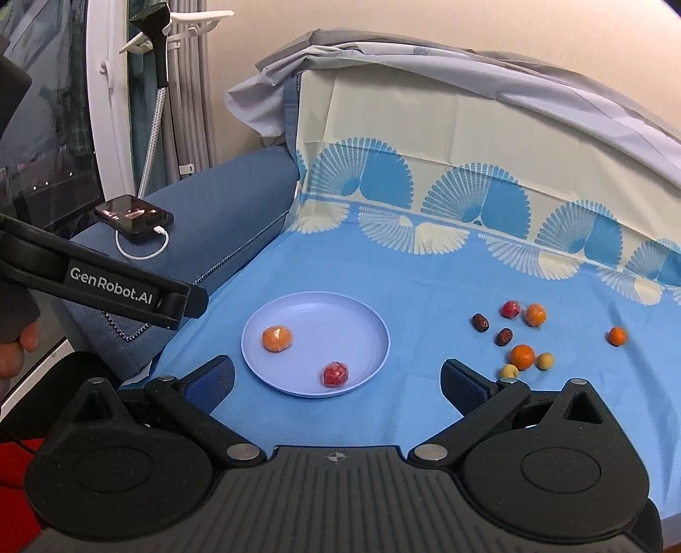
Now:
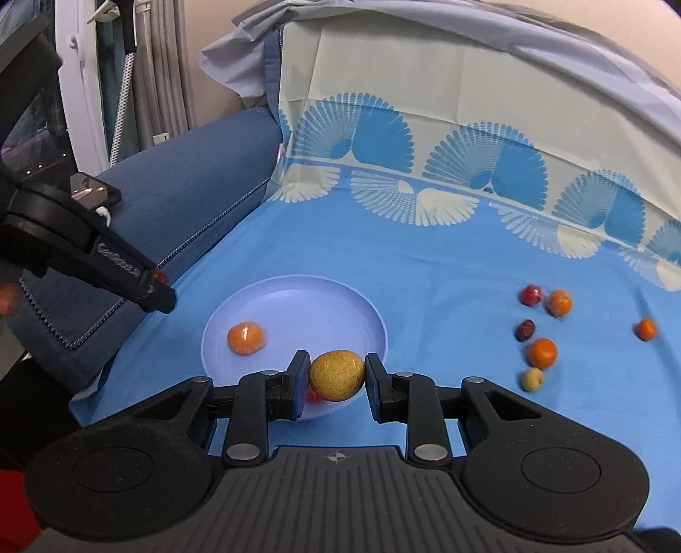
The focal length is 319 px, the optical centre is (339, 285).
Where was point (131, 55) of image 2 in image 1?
[163, 90]
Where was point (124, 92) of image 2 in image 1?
[155, 124]
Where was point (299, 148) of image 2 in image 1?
[314, 185]
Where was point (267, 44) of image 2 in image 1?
[286, 89]
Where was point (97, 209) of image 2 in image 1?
[154, 229]
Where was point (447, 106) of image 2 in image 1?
[442, 149]
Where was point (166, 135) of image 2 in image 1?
[191, 166]
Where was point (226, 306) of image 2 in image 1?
[260, 314]
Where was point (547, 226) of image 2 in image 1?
[530, 252]
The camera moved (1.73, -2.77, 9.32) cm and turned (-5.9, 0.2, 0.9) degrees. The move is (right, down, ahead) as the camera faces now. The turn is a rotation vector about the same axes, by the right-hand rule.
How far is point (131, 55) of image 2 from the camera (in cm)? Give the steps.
Same point in image 1: (163, 90)
Lens distortion: too large to triangulate
Depth by eye ≈ 49.7 cm
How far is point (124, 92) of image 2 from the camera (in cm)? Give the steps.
Same point in image 1: (155, 124)
Lens distortion: too large to triangulate
Depth by eye ≈ 54.1 cm
